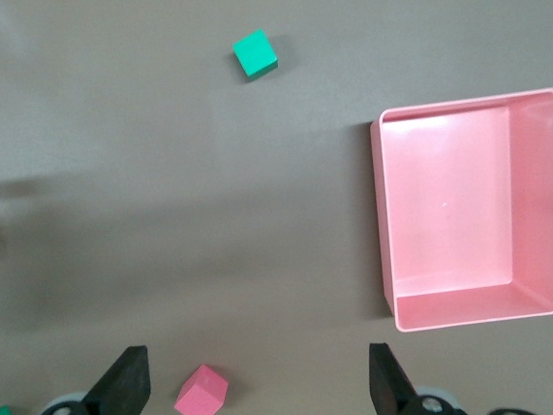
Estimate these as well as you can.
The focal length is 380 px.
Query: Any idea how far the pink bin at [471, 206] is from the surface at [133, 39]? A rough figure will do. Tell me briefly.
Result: 604 mm
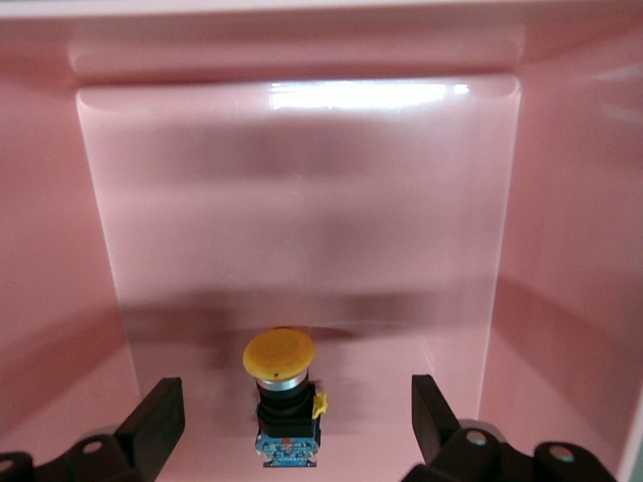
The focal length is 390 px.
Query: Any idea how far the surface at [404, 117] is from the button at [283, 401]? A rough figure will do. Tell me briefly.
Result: 162 mm
